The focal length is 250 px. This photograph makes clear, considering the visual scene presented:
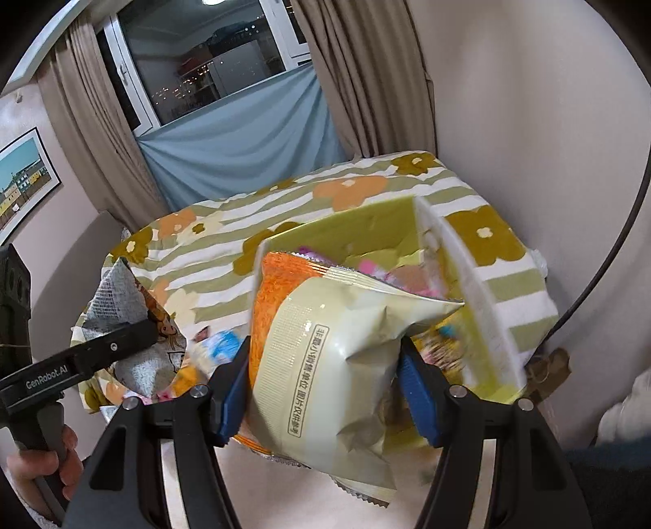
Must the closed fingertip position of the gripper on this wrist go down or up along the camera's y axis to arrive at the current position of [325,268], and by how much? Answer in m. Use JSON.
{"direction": "up", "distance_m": 0.041}

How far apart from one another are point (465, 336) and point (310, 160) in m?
1.434

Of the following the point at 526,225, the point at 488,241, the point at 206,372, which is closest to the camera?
the point at 206,372

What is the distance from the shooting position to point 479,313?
0.720 ft

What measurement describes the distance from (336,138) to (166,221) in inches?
43.30

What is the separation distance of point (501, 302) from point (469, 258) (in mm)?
391

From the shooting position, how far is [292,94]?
1.114 meters

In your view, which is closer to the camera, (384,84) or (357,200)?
(357,200)

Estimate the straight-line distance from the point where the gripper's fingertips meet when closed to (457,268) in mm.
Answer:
208

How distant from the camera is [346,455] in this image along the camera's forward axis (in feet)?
0.249

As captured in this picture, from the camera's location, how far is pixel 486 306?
0.672 ft

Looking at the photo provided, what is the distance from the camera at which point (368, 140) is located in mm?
1213

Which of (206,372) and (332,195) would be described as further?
(332,195)

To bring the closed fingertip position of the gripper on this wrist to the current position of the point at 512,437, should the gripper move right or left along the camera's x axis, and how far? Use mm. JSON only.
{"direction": "right", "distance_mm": 58}

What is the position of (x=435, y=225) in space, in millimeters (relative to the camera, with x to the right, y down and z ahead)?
(144, -69, 304)

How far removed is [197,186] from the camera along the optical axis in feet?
4.655

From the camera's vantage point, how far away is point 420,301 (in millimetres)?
95

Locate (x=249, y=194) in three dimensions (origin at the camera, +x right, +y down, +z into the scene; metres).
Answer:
(-0.423, -0.458, 1.270)

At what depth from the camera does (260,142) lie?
1301 mm

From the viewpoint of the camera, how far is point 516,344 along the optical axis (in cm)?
46.1

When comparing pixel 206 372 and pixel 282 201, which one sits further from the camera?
pixel 282 201

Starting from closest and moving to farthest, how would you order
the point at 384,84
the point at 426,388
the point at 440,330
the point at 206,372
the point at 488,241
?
the point at 426,388 → the point at 440,330 → the point at 206,372 → the point at 488,241 → the point at 384,84

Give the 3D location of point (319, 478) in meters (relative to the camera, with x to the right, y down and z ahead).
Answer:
(-0.009, 0.244, 0.234)

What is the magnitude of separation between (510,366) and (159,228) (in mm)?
1493

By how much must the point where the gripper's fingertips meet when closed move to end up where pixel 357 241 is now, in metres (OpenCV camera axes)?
(0.047, -0.095, 0.260)

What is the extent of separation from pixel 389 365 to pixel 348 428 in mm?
30

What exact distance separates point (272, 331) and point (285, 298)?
0.046ft
